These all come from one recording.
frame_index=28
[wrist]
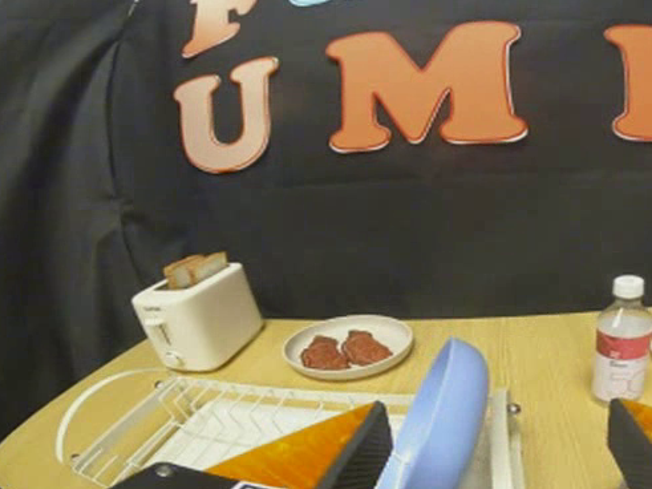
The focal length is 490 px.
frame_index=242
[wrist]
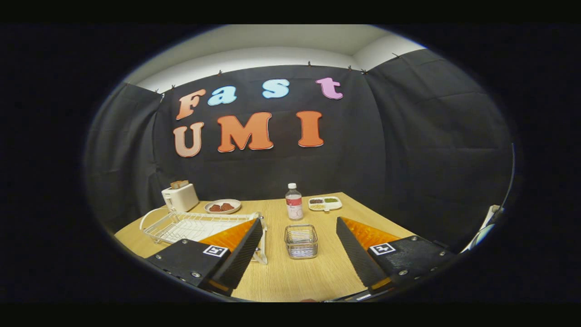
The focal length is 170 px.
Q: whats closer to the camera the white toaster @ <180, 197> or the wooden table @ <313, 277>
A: the wooden table
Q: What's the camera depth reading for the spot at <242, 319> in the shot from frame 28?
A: 0.69 m
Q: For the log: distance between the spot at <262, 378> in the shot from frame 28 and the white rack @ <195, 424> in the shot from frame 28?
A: 0.13 m
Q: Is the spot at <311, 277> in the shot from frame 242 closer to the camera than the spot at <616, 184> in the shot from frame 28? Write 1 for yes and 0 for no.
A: 1
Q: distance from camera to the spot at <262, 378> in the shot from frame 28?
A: 0.58 m
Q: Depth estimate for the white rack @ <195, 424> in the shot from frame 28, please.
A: 0.48 m
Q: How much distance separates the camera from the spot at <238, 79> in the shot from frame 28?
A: 0.75 m
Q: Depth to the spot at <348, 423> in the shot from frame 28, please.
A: 0.13 m
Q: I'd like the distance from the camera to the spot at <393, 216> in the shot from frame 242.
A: 0.77 m
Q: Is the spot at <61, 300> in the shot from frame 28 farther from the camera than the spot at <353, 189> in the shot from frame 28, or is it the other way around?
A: the spot at <61, 300> in the shot from frame 28
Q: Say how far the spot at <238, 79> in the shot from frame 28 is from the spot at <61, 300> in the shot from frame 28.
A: 0.59 m
